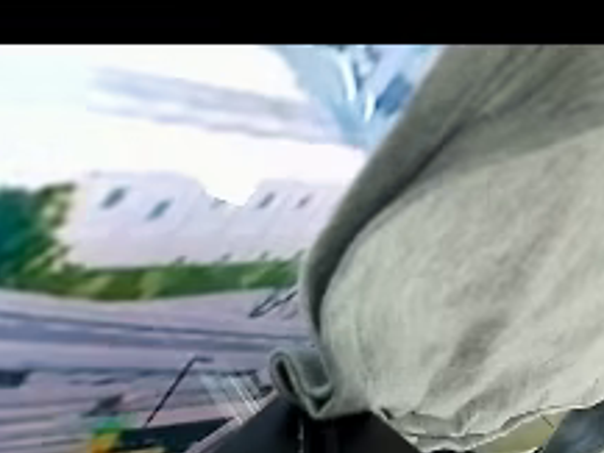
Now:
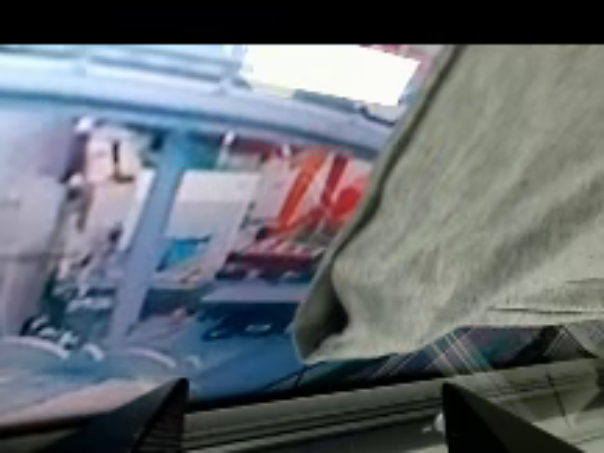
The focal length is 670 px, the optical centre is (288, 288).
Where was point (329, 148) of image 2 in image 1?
moved
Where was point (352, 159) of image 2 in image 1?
moved
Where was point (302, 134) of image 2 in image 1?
moved
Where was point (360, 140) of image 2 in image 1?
moved
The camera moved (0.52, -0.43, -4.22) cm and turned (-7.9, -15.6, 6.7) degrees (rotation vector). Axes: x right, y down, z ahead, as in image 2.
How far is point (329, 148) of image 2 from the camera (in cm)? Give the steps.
Match in image 1: it moved, so can't triangulate
Depth ≈ 14.8 cm
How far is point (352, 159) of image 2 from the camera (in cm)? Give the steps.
Match in image 1: it moved, so can't triangulate
Depth ≈ 15.3 cm
